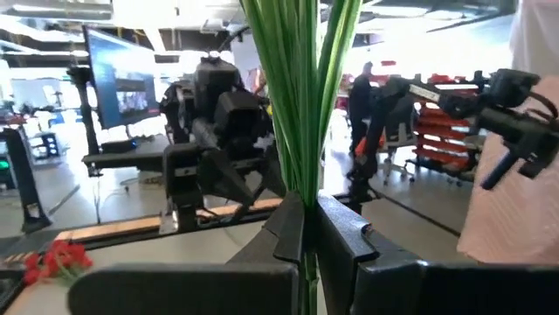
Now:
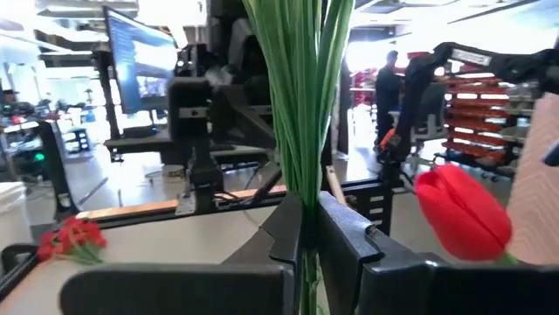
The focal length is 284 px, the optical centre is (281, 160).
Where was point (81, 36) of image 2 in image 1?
[49, 36]
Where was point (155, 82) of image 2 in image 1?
[134, 96]
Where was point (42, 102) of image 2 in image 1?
[5, 105]
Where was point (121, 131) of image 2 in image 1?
[100, 147]
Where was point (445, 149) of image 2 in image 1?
[415, 155]
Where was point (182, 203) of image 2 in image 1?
[165, 221]
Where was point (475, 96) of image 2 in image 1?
hidden
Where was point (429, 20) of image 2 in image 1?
[400, 31]
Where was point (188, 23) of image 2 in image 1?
[164, 26]
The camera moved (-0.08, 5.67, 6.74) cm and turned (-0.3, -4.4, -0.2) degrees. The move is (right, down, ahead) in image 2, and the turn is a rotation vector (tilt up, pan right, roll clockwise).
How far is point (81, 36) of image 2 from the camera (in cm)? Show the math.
Match in image 1: (49, 36)
Lens distortion: small
Corrected for the turn = (49, 36) rotated by (0.3, 4.4, 0.2) degrees = (83, 41)
Shift in y = 41 - 36 = 5 px, too small to triangulate
Estimated depth ~ 449.4 cm
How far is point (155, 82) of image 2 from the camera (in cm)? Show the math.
Match in image 1: (134, 96)
Lens distortion: small
Corrected for the turn = (134, 96) rotated by (0.3, 4.4, 0.2) degrees = (161, 96)
Shift in y = 96 - 82 = 14 px
Pixels from centre = 96 - 160 = -64 px
Depth = (focal length * move down - pixels from centre * move ahead) / shift = (284 * 5.67 - (-64) * 6.74) / 14 = (1610.28 - (-431.36)) / 14 = 2041.64 / 14 = 145.8 cm
